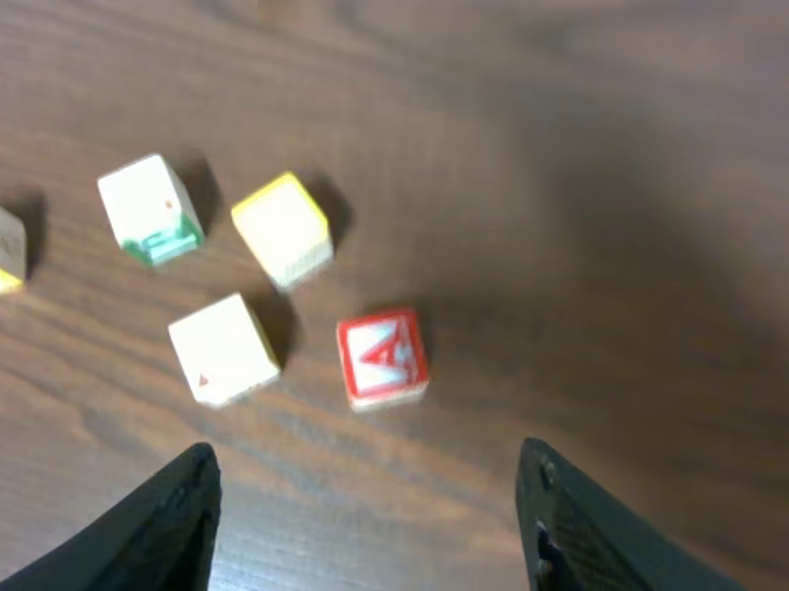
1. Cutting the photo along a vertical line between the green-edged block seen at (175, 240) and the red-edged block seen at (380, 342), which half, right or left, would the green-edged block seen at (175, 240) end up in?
left
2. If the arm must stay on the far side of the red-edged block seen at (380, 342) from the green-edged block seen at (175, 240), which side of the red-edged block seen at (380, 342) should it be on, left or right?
right
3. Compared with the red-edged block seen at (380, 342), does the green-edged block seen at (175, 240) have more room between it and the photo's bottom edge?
yes
